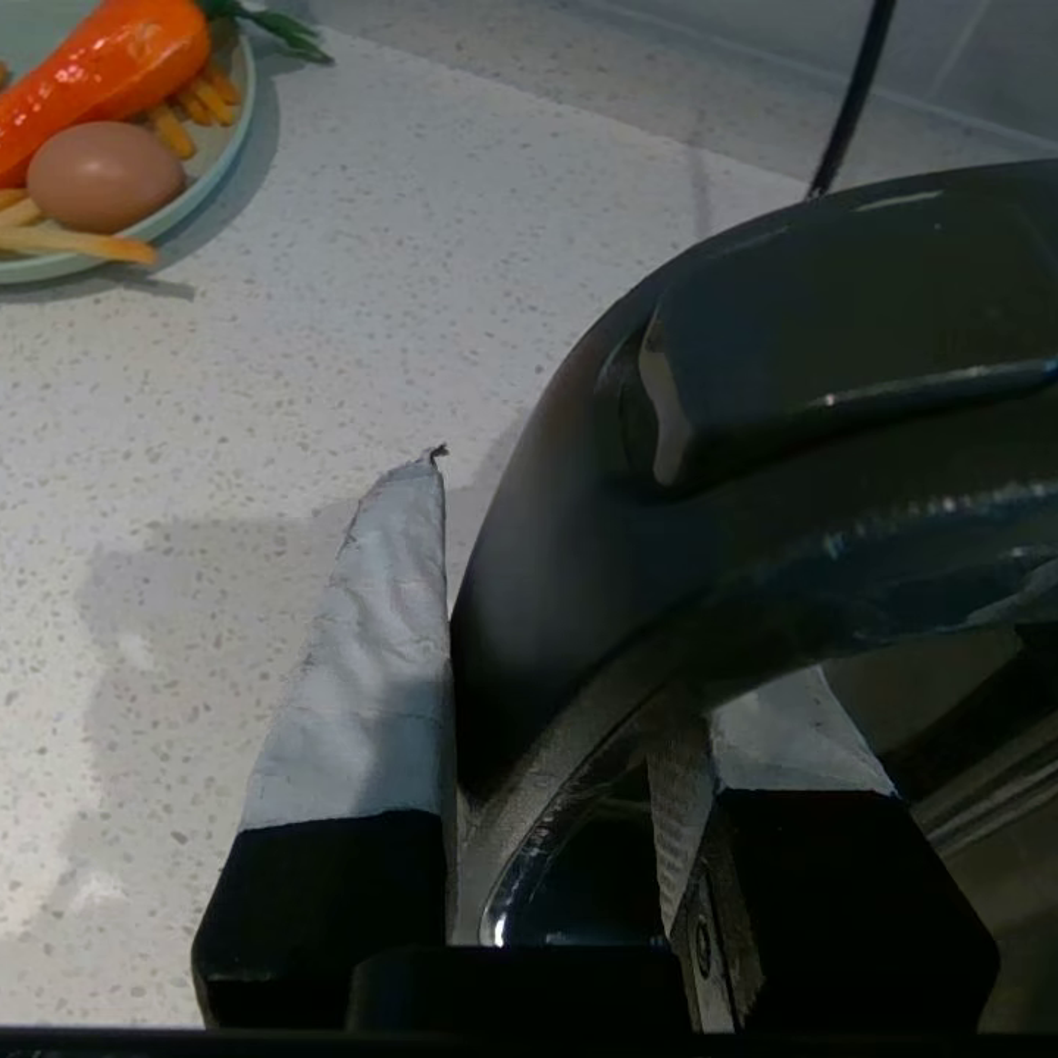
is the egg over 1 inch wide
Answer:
Yes.
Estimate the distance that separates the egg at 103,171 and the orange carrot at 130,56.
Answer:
Roughly 2.4 inches.
